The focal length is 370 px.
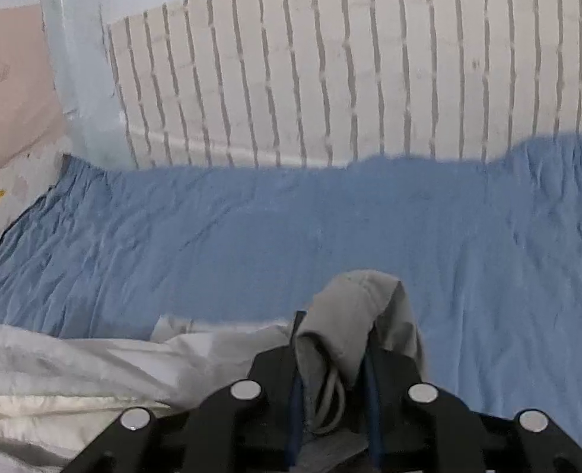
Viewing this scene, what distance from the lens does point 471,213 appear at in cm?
73.3

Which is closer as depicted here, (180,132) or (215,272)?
(215,272)

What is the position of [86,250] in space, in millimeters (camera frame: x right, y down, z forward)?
(-534, 39, 834)

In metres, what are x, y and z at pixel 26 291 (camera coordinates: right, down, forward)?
(-0.648, 0.134, 0.703)

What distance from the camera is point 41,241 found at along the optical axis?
2.939 ft

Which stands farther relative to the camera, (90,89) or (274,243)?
(90,89)

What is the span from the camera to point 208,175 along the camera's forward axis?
109.7 centimetres

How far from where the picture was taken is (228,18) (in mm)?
930

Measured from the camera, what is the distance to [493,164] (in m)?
0.885

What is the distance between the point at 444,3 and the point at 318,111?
49.7 cm

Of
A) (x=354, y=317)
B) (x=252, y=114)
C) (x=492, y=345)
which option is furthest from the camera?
(x=252, y=114)

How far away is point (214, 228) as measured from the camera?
844 mm

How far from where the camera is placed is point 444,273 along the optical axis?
59.4cm

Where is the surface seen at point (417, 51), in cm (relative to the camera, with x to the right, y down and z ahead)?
(34.6, -52.3, 87.8)

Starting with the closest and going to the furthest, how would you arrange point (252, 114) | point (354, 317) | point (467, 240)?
point (354, 317)
point (467, 240)
point (252, 114)

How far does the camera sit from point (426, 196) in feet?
2.720

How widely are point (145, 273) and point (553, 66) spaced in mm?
1232

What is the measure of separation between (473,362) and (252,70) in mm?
959

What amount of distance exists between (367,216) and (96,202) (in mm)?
845

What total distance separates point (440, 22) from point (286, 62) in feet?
1.510

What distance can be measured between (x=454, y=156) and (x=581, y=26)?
0.619 metres

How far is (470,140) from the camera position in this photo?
97.9 centimetres
